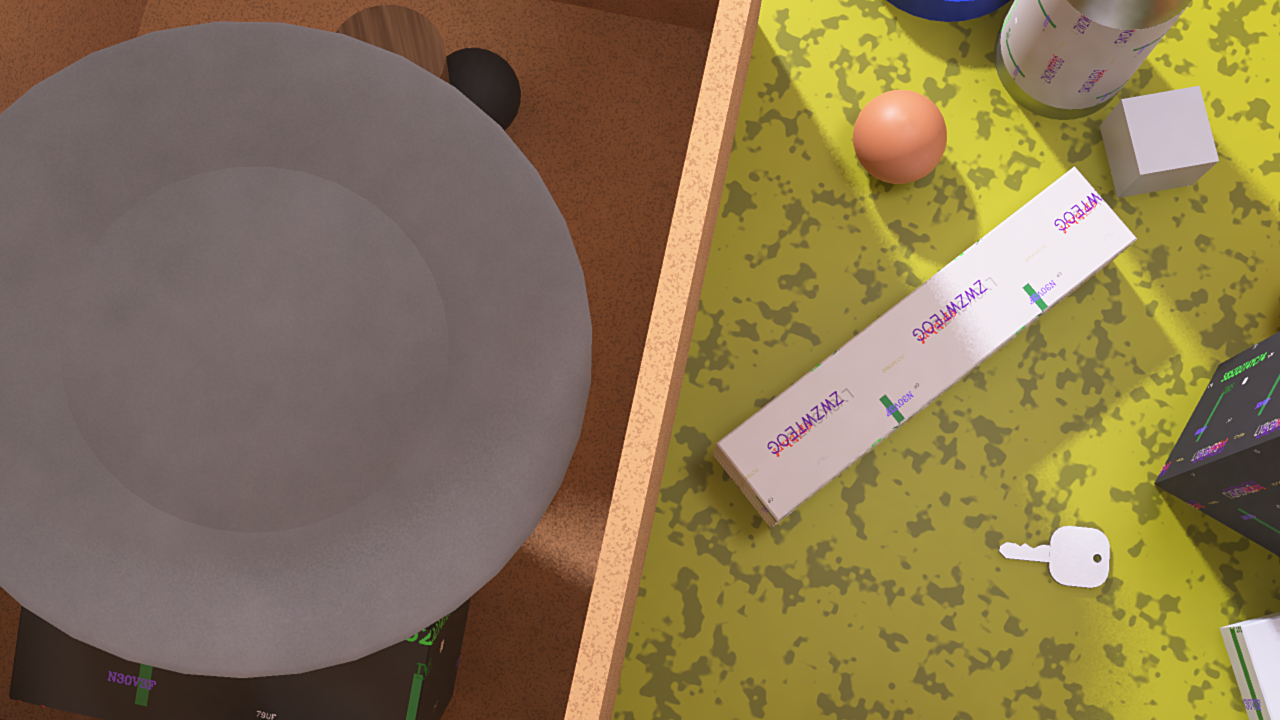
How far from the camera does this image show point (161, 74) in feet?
1.649

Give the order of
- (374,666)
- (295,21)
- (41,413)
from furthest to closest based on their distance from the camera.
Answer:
1. (295,21)
2. (374,666)
3. (41,413)

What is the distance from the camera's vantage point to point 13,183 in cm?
50.2

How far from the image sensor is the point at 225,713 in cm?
61.8

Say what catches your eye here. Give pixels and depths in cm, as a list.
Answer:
- box (922, 347): 70.2 cm
- block (1158, 141): 72.3 cm

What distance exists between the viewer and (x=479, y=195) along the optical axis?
0.539m

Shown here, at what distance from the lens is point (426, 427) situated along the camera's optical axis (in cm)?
56.6

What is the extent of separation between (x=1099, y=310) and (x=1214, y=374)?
0.059 meters

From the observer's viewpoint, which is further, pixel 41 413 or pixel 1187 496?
pixel 1187 496

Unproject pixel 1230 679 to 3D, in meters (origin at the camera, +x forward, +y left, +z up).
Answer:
(0.712, -0.262, -0.141)

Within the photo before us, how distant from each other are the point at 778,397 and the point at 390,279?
0.699ft

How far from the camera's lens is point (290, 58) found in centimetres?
51.0

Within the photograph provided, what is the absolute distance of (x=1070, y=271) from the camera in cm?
70.9

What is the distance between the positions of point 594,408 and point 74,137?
0.964 feet

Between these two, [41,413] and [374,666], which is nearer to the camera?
[41,413]

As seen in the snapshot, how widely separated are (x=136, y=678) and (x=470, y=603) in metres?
0.155

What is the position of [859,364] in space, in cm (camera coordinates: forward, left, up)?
(70.1, -9.6, -0.2)

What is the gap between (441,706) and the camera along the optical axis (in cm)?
67.8
